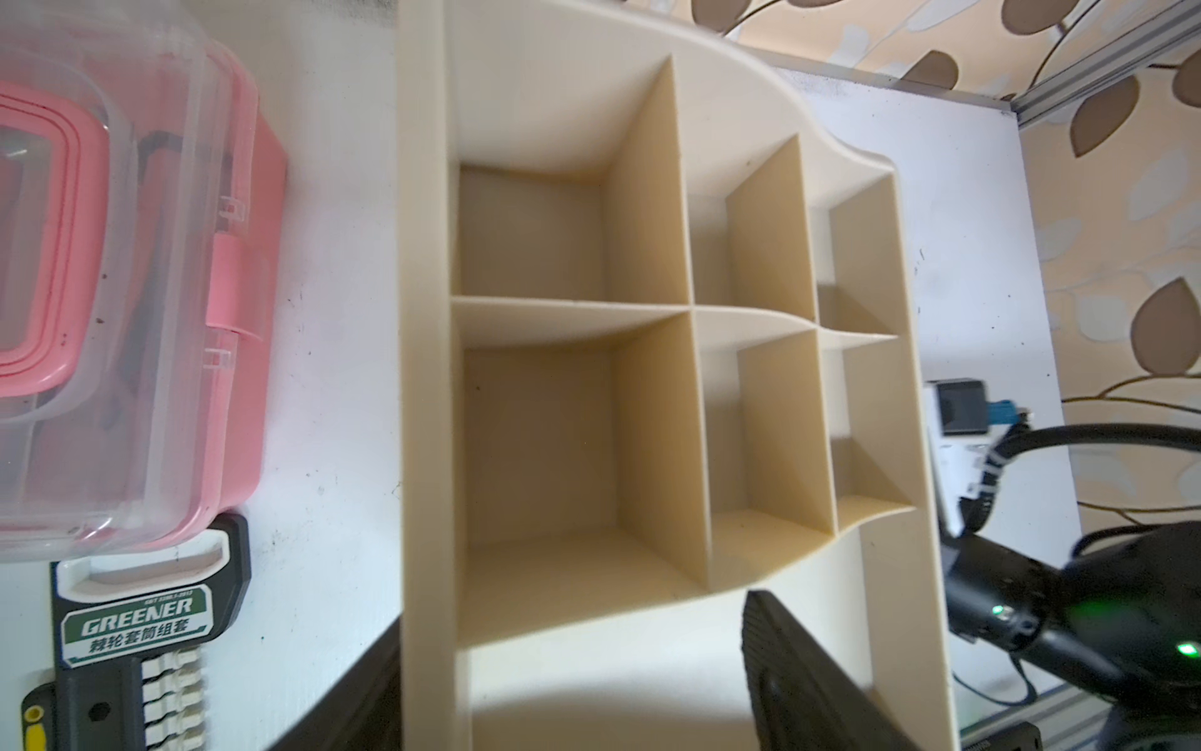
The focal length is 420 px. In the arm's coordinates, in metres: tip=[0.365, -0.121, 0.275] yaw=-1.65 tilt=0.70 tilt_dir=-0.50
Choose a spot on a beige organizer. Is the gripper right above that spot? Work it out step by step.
Beige organizer: at (652, 230)
Spot straight below the gripper: (495, 494)
Offset right in the image ≈ 0.019 m
Offset up in the image ≈ 0.092 m
Image right, in the arm's axes = (cos(yaw), sin(yaw)) = (cos(-1.65), sin(-1.65)) = (-0.079, -0.997)
Image up, in the arm's axes = (-sin(yaw), cos(yaw)) = (0.997, -0.079)
Move = offset right × image right + offset up × image up = 0.019 × (-0.079, -0.997) + 0.092 × (0.997, -0.079) = (0.090, -0.026) m
Target = tip + move = (0.365, -0.121) + (0.090, -0.026) = (0.455, -0.147) m
Length of the move = √(0.090² + (-0.026)²) = 0.094 m
Lined up (within 0.02 m)? 0.094 ≥ 0.02, so no
